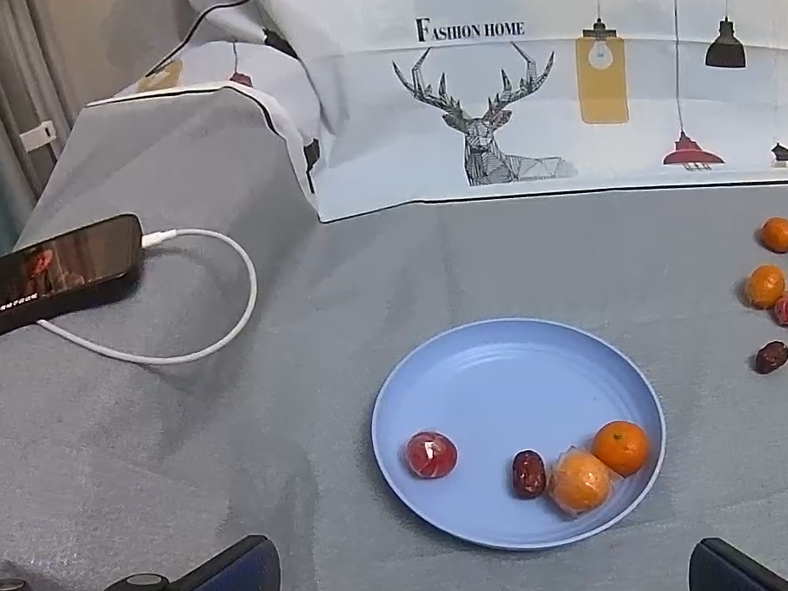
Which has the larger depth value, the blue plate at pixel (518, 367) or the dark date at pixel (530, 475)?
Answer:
blue plate
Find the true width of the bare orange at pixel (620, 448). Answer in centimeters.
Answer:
3.9
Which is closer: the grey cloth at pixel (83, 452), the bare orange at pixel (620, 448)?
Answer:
grey cloth
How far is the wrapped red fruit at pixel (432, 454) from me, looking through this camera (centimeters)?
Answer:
40.4
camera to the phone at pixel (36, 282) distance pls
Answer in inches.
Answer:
12.0
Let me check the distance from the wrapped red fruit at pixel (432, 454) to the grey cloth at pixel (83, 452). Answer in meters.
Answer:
0.216
